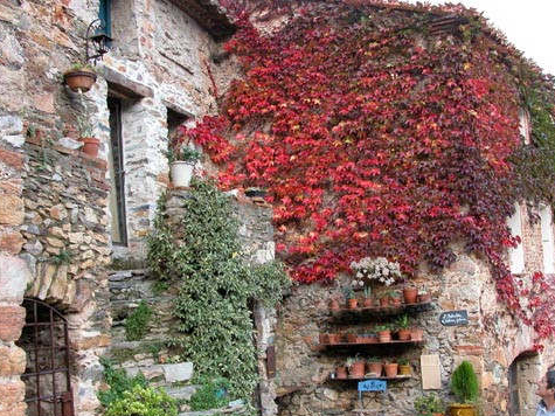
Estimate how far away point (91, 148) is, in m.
6.203
